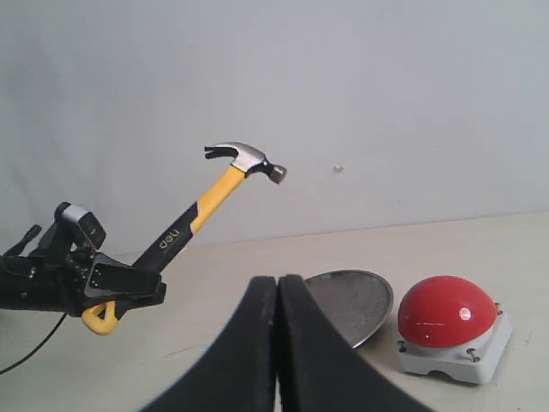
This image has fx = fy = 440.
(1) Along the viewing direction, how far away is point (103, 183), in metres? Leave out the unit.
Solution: 1.237
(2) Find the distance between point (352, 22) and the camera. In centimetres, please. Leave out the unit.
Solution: 67.8
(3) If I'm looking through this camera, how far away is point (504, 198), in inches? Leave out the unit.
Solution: 26.6
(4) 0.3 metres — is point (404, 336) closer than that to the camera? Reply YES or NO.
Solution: NO
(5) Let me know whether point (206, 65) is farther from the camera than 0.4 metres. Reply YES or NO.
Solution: YES
